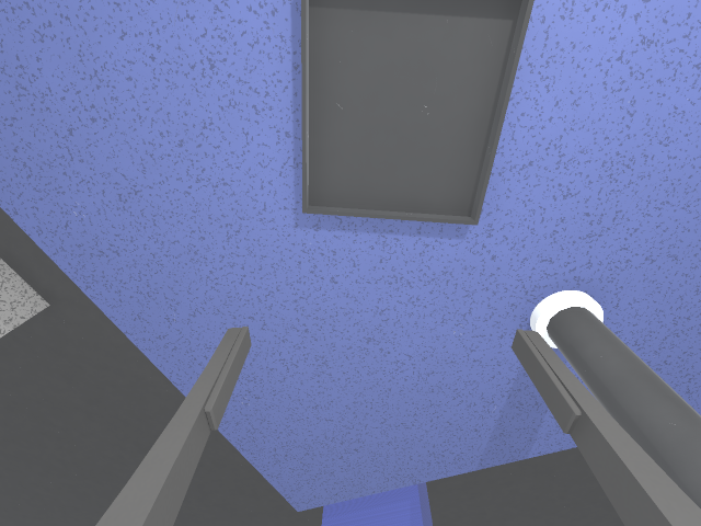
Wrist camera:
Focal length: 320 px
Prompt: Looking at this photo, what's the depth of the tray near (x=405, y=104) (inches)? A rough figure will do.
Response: 14 inches

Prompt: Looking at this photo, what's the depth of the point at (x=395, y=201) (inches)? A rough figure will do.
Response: 16 inches

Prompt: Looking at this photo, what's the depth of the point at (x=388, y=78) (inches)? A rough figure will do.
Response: 13 inches

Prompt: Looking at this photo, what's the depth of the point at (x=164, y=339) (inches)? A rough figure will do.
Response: 20 inches

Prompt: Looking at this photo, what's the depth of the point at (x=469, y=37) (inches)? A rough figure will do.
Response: 13 inches

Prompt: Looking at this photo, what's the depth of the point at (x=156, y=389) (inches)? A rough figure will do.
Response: 62 inches

